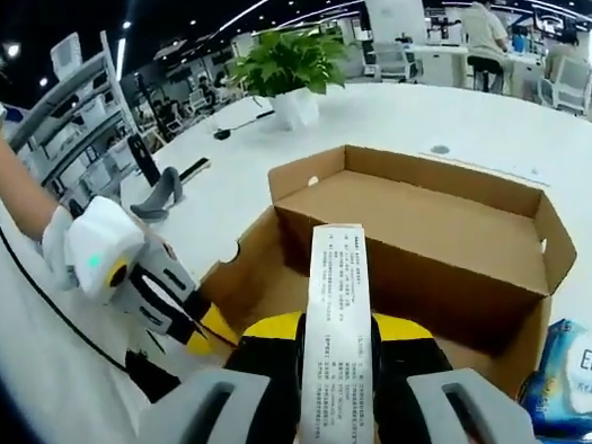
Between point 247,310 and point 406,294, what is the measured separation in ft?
0.50

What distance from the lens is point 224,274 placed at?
20.0 cm

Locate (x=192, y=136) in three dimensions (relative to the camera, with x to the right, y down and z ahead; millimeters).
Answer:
(-364, -283, 730)

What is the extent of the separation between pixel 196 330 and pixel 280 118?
0.50m

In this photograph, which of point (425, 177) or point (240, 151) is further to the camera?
point (240, 151)

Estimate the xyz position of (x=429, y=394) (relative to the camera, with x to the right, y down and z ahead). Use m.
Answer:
(0.033, 0.047, 0.044)

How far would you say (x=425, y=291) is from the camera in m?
0.16

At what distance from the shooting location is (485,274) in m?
0.12

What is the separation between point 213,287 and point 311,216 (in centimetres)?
10.5

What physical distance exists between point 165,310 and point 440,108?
0.65 meters

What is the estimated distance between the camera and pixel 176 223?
0.40 metres

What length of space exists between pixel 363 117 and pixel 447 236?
1.415ft

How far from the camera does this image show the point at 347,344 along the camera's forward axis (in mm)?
83

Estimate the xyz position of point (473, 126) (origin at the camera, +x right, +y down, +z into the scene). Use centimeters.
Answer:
(37.6, -20.5, 38.0)

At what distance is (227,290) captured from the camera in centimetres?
20.6

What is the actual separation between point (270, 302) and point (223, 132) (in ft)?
1.88

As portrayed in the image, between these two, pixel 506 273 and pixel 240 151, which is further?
pixel 240 151

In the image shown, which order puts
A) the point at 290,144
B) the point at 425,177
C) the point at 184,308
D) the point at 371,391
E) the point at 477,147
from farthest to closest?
1. the point at 290,144
2. the point at 477,147
3. the point at 425,177
4. the point at 184,308
5. the point at 371,391

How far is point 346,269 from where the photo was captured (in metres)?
0.10

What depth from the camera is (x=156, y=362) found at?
0.723 ft

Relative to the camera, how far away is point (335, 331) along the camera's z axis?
3.41 inches

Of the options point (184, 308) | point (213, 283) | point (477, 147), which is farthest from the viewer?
point (477, 147)
